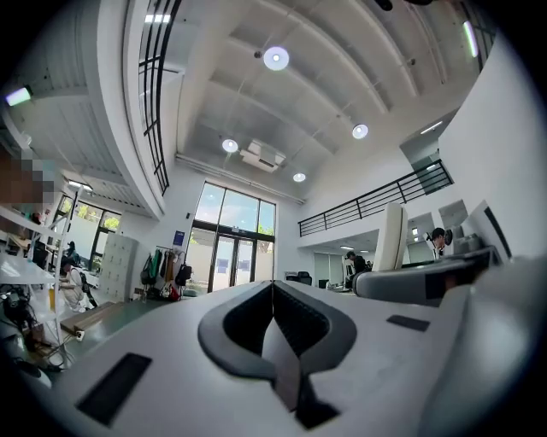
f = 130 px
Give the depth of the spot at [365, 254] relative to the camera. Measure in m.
7.29 metres.
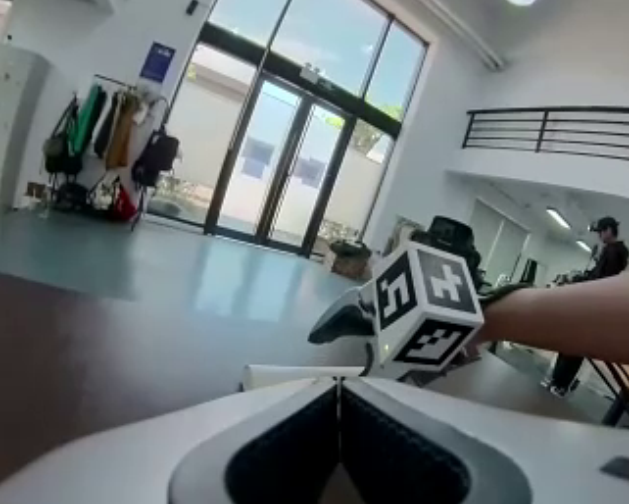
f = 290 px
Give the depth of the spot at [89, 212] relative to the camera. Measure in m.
3.24 metres.
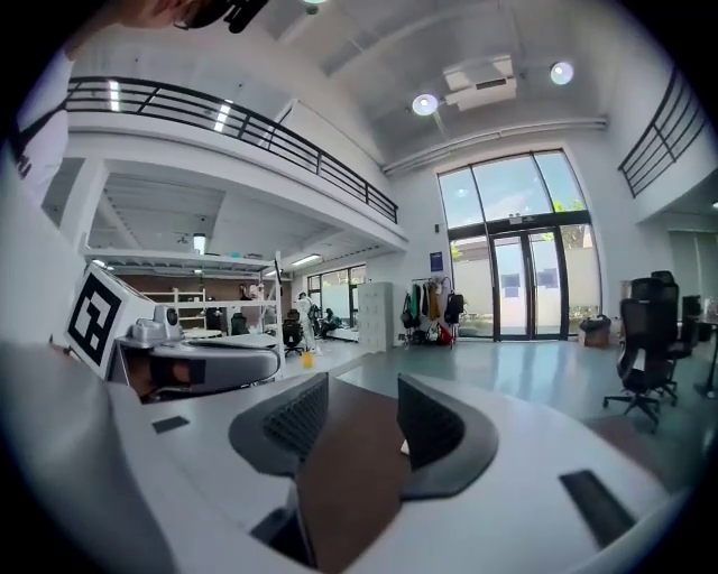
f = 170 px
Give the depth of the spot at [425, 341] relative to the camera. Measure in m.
3.93 metres.
